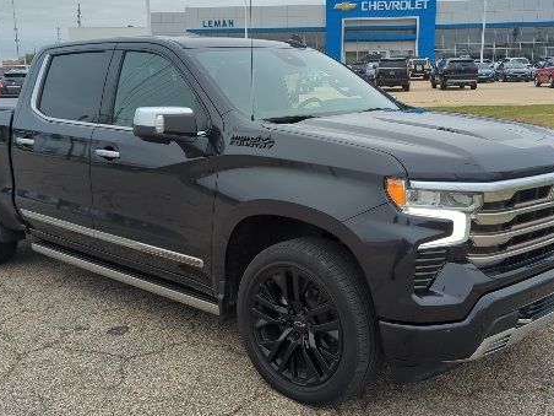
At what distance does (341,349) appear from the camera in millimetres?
3018

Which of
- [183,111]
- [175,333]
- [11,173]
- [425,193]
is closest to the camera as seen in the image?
[425,193]

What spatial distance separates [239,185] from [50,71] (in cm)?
229

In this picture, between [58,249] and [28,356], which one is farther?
[58,249]

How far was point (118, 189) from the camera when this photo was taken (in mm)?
4005

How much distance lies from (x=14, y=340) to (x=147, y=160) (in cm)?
142

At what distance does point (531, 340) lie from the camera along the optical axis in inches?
155

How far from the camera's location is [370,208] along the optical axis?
2.84 m

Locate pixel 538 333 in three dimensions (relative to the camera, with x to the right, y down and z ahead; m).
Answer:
(1.61, 0.77, 4.03)

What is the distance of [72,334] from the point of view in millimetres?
4139

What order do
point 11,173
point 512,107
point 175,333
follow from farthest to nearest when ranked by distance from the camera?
point 512,107, point 11,173, point 175,333

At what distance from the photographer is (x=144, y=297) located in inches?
188

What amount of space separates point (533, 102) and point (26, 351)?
2192 centimetres

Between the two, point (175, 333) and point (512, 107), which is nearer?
point (175, 333)

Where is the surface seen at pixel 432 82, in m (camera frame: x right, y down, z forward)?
(8.98, -7.25, 37.92)

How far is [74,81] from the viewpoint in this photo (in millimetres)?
4573

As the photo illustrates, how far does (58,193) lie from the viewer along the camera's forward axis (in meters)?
4.48

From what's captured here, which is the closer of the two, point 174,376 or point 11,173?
point 174,376

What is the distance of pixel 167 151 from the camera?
369cm

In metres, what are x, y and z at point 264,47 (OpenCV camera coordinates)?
(-0.09, -1.08, 4.39)

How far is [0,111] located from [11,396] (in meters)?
2.57

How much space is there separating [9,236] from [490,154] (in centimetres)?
392

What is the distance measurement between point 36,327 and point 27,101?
1.71m
